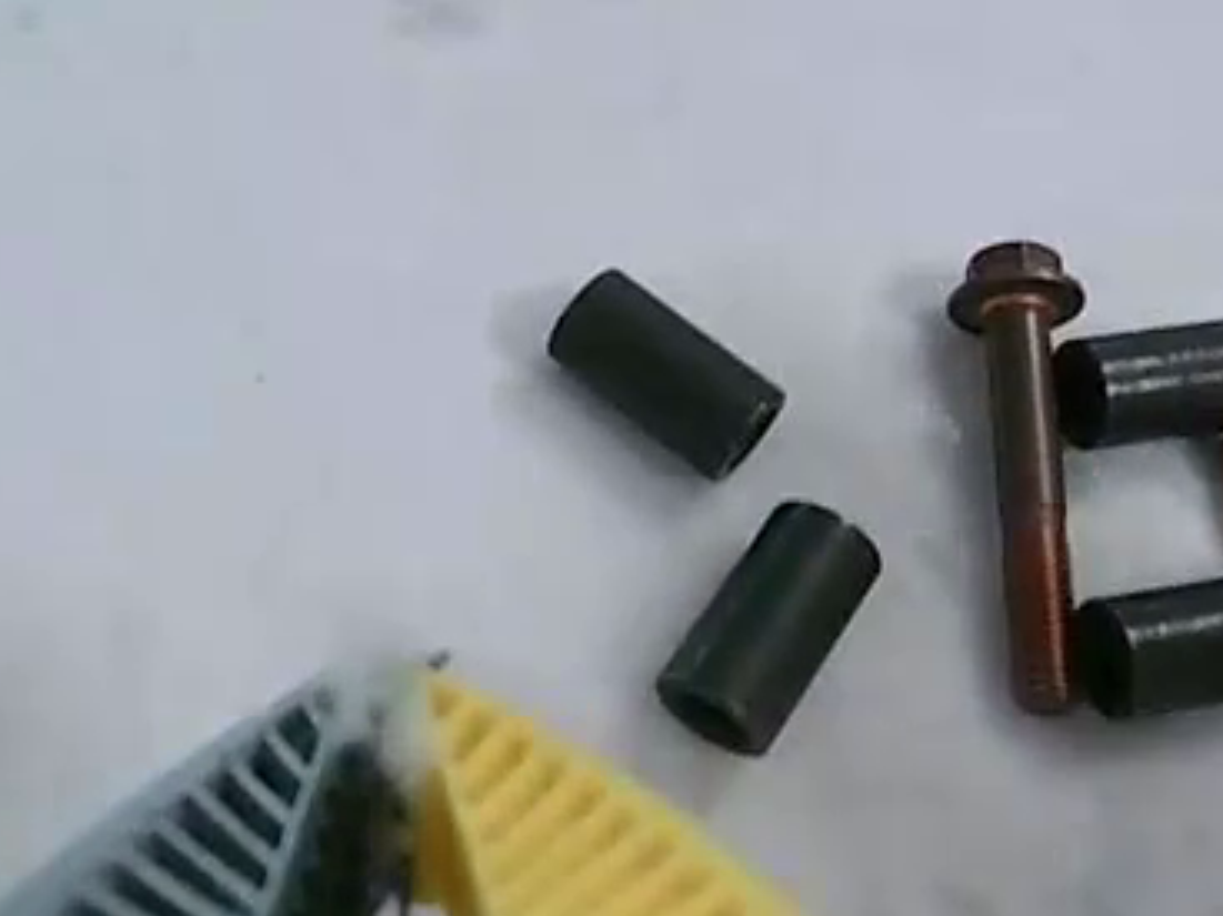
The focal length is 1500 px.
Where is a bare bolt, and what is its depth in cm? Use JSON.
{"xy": [1028, 471], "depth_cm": 22.5}
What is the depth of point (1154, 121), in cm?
27.9
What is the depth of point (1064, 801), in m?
0.211
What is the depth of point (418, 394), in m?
0.238
